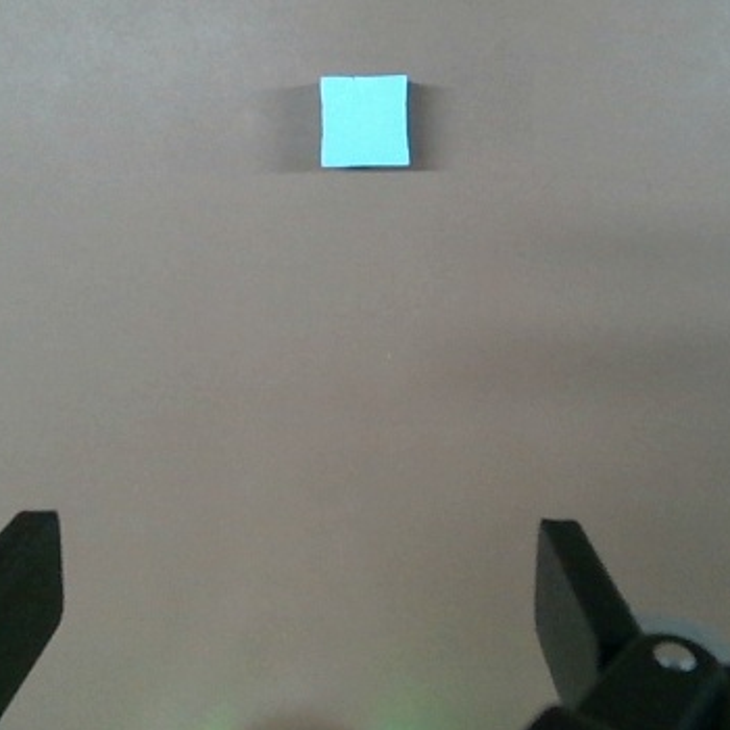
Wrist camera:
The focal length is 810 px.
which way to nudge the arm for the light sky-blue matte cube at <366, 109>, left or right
right
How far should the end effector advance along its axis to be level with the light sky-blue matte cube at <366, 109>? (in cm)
39.3
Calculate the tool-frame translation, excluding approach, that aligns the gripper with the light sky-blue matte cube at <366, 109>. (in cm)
right by 2.0, up by 12.9
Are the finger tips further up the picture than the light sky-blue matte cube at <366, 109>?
no
